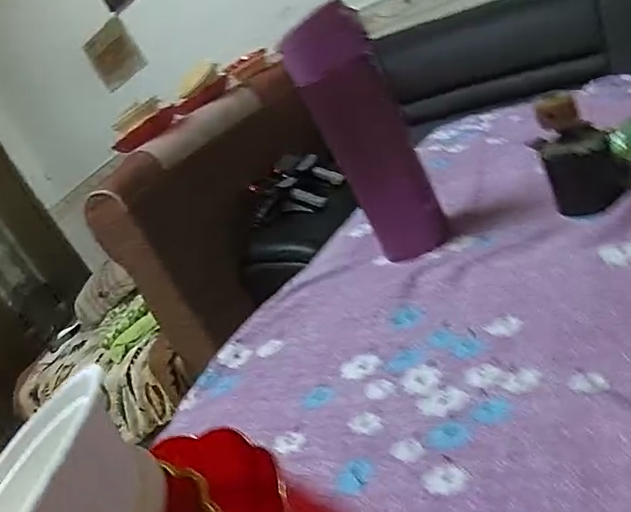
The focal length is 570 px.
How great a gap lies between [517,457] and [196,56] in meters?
2.315

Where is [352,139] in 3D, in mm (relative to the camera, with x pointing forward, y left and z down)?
(454, -27, -94)

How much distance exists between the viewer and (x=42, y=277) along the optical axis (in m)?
3.195

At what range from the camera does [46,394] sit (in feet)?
7.377

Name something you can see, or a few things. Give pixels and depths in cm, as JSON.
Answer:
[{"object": "purple flask", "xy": [371, 139], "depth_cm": 45.3}, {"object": "dark jar", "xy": [581, 158], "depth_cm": 38.7}]

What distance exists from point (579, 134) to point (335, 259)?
0.249 meters

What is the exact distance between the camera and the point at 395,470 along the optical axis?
0.909 ft

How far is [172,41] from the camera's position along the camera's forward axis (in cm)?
228.2

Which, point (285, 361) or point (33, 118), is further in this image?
point (33, 118)

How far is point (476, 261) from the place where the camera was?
0.408 meters

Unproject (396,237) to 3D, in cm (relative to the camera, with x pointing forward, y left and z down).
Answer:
(48.2, -6.8, -1.6)

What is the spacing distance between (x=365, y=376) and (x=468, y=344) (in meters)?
0.071

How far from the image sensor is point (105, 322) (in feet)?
7.495

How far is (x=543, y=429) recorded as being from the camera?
248 millimetres

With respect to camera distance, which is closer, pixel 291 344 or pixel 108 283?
pixel 291 344

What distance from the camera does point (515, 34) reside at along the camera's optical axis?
4.695 feet

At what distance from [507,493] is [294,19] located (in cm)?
203.0
